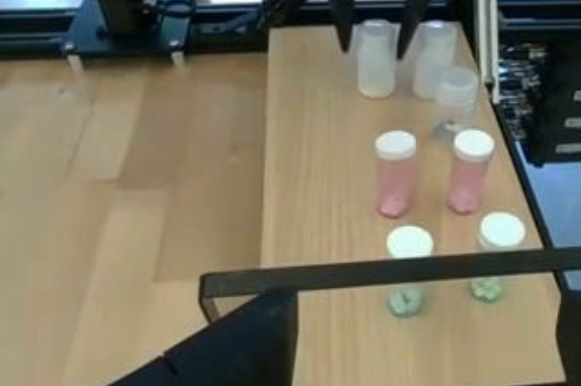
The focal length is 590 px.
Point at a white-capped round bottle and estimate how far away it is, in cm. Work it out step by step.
Position in the image: (378, 31)
Edges: (375, 20), (375, 96)
Size in pixels = 96 − 20 = 76 px
True size ≈ 6.6 cm
Depth = focal length × true size / size in pixels = 590 × 6.6 / 76 = 51.2 cm
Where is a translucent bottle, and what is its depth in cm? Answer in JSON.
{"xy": [398, 171], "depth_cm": 39.8}
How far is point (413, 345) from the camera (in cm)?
36.4
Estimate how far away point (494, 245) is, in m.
0.341
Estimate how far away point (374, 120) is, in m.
0.512
